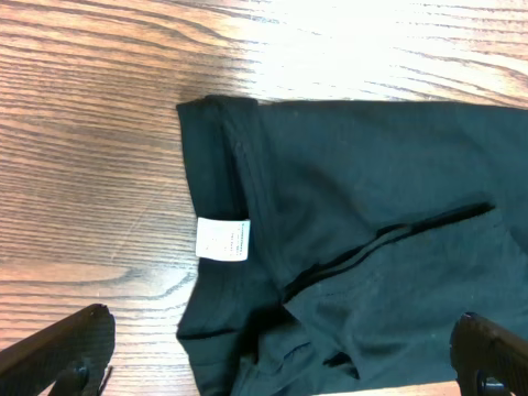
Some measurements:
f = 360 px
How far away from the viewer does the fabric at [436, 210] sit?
25.0 cm
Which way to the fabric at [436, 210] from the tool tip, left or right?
right
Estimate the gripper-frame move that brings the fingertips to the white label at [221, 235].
left: 3.9 cm, down: 4.6 cm, forward: 11.9 cm
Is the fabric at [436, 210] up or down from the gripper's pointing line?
down
